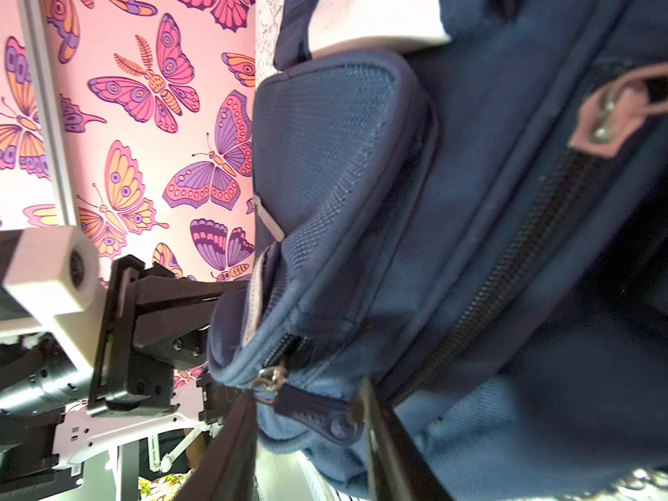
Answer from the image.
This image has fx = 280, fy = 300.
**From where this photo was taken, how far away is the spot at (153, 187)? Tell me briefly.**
The scene depth at the spot at (153, 187) is 61.1 cm.

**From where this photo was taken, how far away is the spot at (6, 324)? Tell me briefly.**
The scene depth at the spot at (6, 324) is 11.5 cm.

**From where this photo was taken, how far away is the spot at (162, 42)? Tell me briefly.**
The scene depth at the spot at (162, 42) is 54.7 cm.

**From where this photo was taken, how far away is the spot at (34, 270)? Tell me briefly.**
The scene depth at the spot at (34, 270) is 10.5 cm.

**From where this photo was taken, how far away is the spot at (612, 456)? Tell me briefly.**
The scene depth at the spot at (612, 456) is 8.8 cm.

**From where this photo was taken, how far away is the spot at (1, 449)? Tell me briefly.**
The scene depth at the spot at (1, 449) is 19.2 cm.

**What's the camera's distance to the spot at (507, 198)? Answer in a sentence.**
The camera is separated from the spot at (507, 198) by 6.7 cm.

